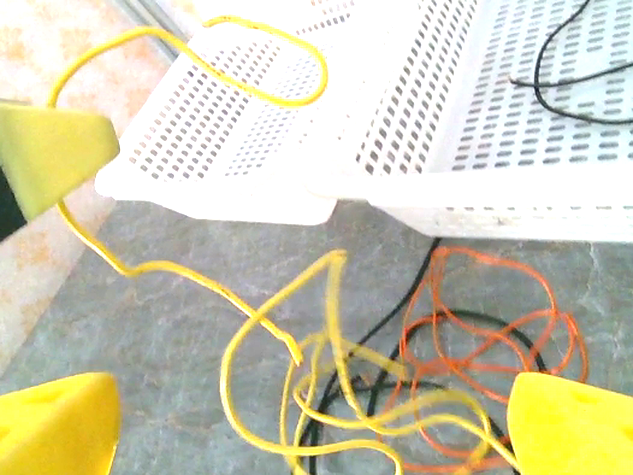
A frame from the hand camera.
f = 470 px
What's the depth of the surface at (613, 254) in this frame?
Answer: About 26.2 cm
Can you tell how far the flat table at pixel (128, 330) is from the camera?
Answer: About 47.8 cm
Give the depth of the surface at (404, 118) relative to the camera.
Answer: About 33.9 cm
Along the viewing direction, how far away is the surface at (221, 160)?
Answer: About 53.5 cm
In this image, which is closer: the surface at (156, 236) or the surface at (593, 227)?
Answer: The surface at (593, 227)
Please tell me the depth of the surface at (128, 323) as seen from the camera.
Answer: About 48.5 cm
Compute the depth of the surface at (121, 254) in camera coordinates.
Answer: About 58.0 cm
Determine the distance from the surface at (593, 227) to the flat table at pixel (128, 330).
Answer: About 42.2 cm
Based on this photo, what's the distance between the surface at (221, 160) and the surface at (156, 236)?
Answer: About 12.0 cm
